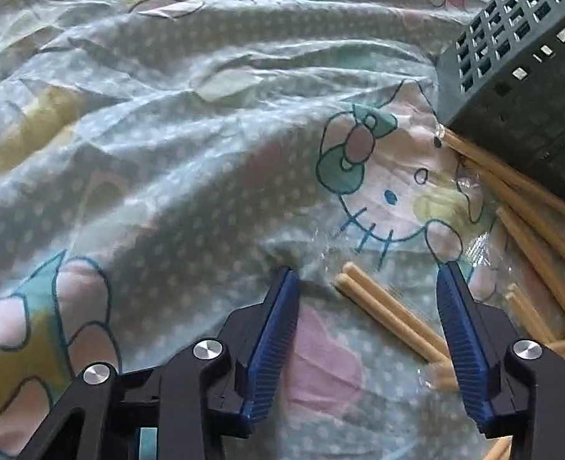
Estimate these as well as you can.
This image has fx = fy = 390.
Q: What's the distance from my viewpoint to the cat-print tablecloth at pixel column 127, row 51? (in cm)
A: Somewhere near 13.1 cm.
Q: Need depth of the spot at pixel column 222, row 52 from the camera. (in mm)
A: It's roughly 149 mm from the lens.
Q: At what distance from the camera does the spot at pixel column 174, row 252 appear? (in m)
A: Looks like 0.108 m.
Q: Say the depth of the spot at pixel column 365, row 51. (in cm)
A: The depth is 18.0 cm.
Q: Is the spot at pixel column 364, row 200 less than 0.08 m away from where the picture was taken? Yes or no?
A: No
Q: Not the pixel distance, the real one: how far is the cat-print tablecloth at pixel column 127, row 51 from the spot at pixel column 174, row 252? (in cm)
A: About 8.3 cm apart.
